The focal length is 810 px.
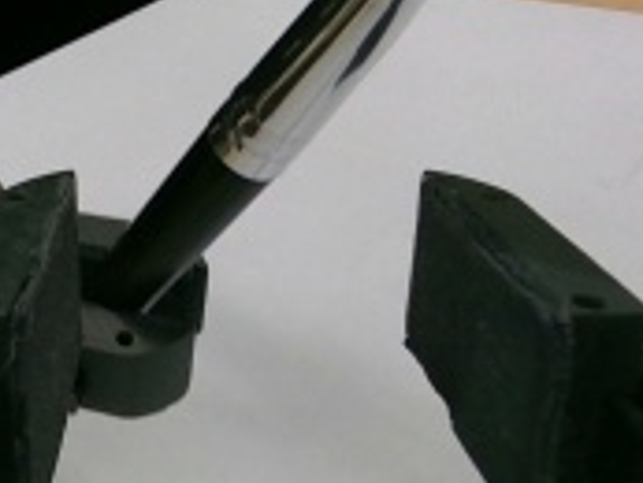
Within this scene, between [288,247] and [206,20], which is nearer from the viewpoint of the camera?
[288,247]

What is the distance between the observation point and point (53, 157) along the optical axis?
0.399 metres

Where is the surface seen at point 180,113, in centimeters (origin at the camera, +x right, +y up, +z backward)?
(-7.5, 6.8, -42.0)

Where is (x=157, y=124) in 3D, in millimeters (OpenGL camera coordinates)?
(-85, 61, -413)

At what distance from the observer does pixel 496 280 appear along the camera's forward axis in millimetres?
74

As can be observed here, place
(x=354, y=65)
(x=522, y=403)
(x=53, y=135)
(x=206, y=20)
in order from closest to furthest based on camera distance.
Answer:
(x=522, y=403)
(x=354, y=65)
(x=53, y=135)
(x=206, y=20)

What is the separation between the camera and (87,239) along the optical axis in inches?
5.64

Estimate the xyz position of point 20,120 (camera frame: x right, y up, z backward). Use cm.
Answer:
(-17.3, 6.9, -44.1)

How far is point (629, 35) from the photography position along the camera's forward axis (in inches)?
16.34

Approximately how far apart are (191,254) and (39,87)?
0.398m

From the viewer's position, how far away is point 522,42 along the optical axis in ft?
1.399

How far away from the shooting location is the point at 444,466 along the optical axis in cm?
22.9

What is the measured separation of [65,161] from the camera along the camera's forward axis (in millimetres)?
394

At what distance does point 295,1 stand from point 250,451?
0.359 m

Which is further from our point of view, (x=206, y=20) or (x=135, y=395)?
(x=206, y=20)

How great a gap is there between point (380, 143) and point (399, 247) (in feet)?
0.247

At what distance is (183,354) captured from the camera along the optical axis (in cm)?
14.0

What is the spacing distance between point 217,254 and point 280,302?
0.041 m

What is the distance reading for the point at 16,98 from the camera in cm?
46.8

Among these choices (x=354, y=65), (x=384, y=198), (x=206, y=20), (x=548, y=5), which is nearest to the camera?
(x=354, y=65)

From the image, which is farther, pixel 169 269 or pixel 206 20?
pixel 206 20

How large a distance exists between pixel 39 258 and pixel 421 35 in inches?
16.19

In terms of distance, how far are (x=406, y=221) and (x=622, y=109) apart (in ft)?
0.369
